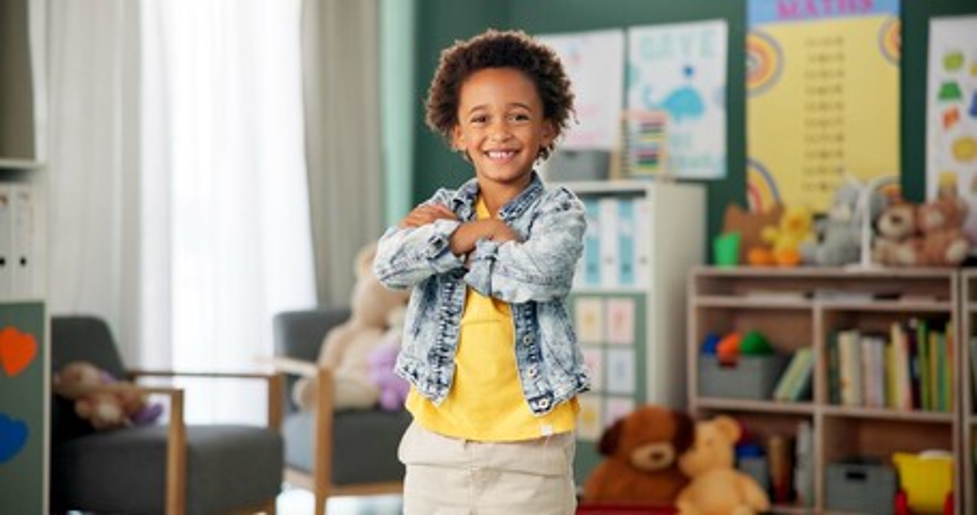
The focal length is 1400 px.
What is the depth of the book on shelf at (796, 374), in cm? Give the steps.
Opposite edges: (811, 347), (783, 401)
True size ≈ 20.4 cm
Size in pixels = √((811 - 783)² + (401 - 347)²) = 61 px
Distance = focal length · true size / size in pixels = 1400 · 20.4 / 61 = 468.2 cm
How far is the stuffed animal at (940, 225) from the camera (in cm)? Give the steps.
Opposite edges: (943, 194), (943, 265)
True size ≈ 22.7 cm
Size in pixels = 265 - 194 = 71 px
Distance = focal length · true size / size in pixels = 1400 · 22.7 / 71 = 447.6 cm
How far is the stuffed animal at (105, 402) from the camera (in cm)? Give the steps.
Opposite edges: (54, 372), (144, 425)
True size ≈ 28.1 cm
Size in pixels = √((144 - 54)² + (425 - 372)²) = 104 px
Distance = focal length · true size / size in pixels = 1400 · 28.1 / 104 = 378.3 cm
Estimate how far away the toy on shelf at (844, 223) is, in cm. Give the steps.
Opposite edges: (855, 181), (815, 265)
True size ≈ 31.2 cm
Size in pixels = √((855 - 815)² + (265 - 181)²) = 93 px
Distance = focal length · true size / size in pixels = 1400 · 31.2 / 93 = 469.7 cm
